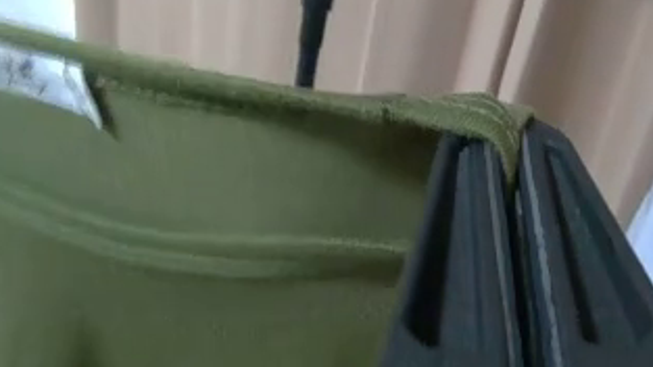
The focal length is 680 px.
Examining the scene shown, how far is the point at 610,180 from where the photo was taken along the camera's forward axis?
60.6 centimetres

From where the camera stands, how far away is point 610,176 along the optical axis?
1.983 ft

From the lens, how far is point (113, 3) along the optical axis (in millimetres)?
1360

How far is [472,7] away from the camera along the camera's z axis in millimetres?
651

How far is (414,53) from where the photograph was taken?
31.98 inches

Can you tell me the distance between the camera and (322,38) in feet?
2.84

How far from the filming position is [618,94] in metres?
0.57

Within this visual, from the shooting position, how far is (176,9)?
4.045ft
